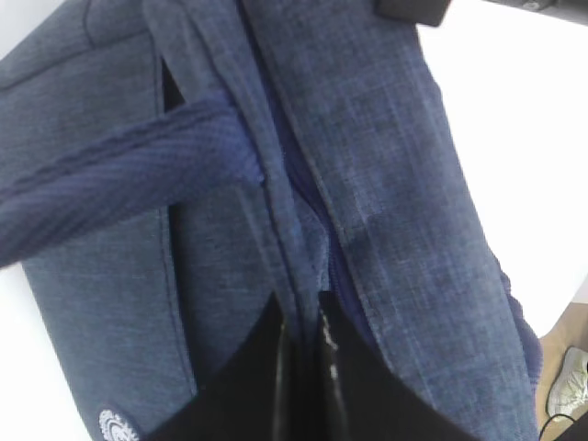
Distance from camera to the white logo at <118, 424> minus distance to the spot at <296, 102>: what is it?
Around 29 mm, I think.
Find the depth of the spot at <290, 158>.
About 126 mm.
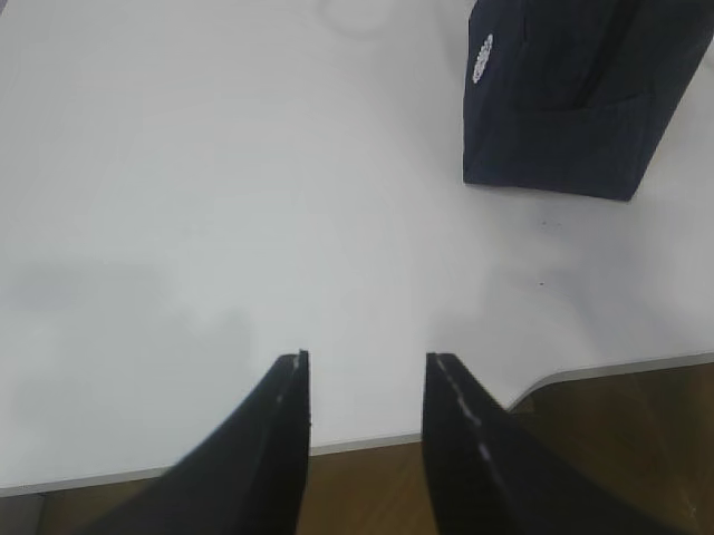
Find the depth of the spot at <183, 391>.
About 348 mm.
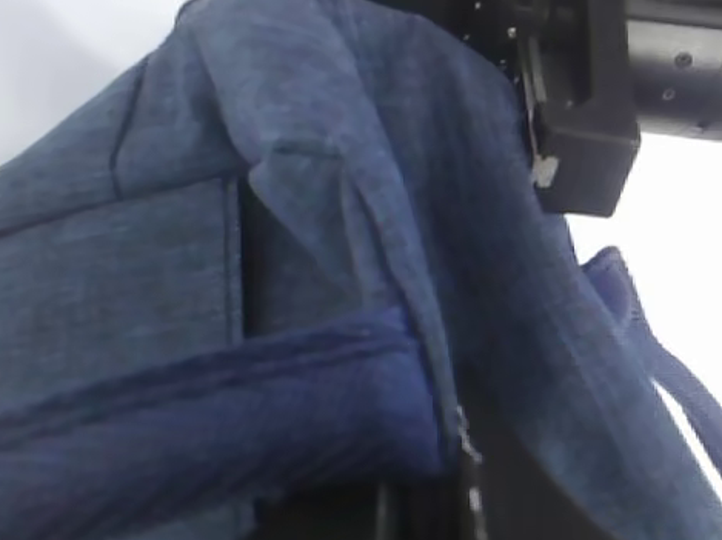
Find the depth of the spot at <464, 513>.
About 79 mm.
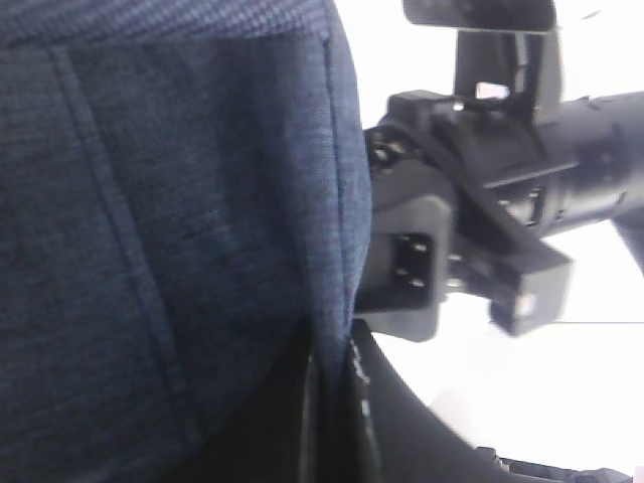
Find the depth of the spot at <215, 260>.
About 119 mm.
